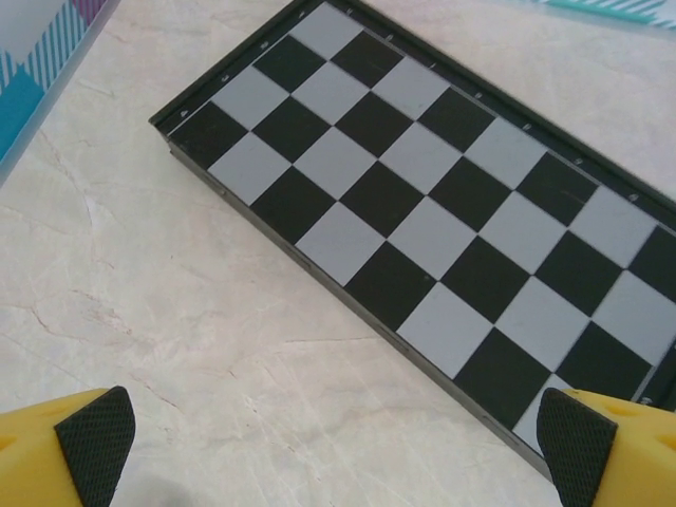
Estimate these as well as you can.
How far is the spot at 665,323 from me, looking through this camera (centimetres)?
Around 23.4 centimetres
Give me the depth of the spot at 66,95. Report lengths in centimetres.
Around 34.2 centimetres
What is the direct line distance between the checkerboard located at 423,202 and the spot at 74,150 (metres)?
Around 0.273 metres
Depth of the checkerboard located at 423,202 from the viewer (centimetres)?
Around 26.2 centimetres
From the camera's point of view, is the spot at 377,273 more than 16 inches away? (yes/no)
No
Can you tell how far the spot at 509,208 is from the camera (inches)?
Around 10.2 inches
